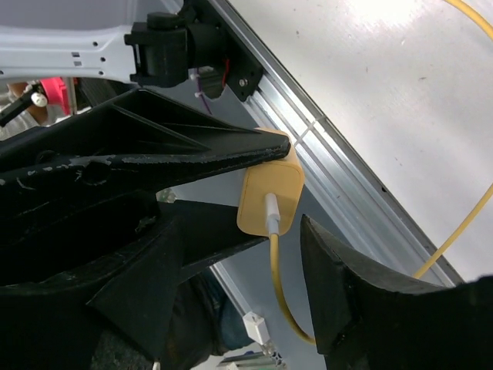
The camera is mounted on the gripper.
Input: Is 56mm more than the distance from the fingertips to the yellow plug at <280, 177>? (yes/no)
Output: Yes.
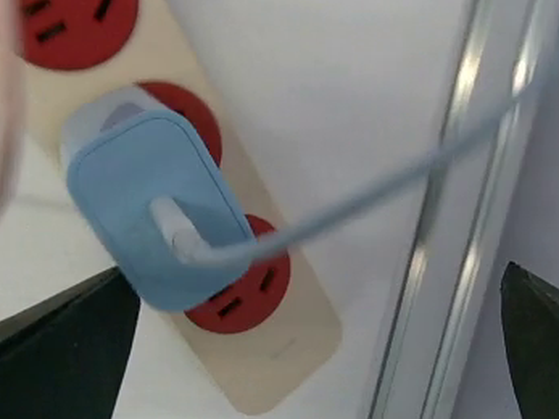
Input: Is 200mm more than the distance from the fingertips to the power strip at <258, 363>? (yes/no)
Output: Yes.
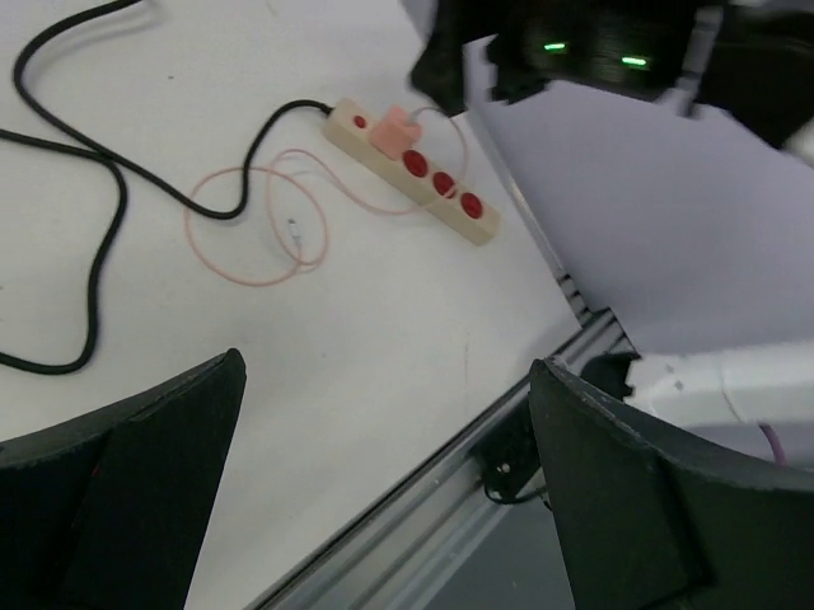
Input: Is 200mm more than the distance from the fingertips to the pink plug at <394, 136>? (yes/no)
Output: No.
